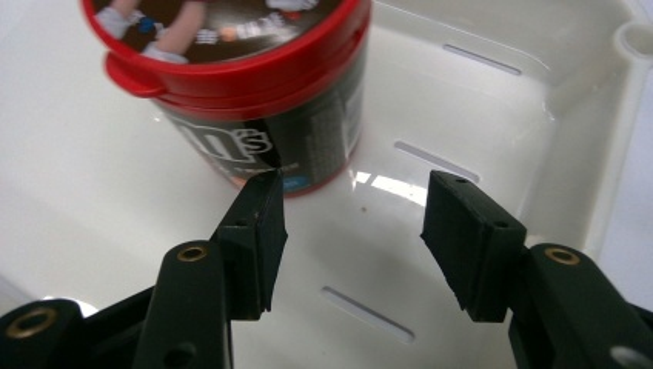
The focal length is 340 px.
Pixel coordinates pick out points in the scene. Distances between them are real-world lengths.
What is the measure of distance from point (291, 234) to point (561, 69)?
12.6 cm

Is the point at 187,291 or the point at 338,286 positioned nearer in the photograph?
the point at 187,291

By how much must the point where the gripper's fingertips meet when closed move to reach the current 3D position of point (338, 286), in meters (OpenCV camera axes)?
(-0.004, 0.028, 0.006)

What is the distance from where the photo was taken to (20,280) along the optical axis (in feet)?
0.410

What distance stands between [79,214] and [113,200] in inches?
0.56

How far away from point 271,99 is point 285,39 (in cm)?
1.3

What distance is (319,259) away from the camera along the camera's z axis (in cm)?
12.2

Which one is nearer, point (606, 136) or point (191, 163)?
point (606, 136)

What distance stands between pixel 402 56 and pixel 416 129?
3.7cm

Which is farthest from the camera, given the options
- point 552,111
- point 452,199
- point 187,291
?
point 552,111

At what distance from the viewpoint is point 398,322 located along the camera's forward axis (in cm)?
11.3

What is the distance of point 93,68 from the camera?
0.154 meters

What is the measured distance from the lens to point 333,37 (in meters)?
0.065

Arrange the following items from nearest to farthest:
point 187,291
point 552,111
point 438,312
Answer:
point 187,291, point 438,312, point 552,111

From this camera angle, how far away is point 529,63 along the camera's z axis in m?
0.141

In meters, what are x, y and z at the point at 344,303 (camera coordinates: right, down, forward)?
(0.007, 0.041, 0.116)

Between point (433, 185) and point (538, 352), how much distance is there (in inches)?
1.77

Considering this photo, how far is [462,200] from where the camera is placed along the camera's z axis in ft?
0.261

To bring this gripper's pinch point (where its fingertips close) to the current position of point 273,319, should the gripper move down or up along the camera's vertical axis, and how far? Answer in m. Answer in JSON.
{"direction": "down", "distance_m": 0.038}

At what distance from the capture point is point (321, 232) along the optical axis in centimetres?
12.4

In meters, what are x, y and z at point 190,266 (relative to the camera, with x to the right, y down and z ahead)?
(-0.026, 0.016, 0.064)

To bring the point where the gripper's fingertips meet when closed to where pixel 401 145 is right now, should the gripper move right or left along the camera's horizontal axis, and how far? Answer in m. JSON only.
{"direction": "right", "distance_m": 0.021}

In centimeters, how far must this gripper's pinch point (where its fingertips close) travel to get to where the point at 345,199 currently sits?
1.6

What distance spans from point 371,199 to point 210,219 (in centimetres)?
6.3

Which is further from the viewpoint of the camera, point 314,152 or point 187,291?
point 314,152

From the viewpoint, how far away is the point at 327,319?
0.115 m

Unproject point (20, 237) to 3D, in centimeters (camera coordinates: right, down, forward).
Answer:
(-11.9, 2.0, 13.0)
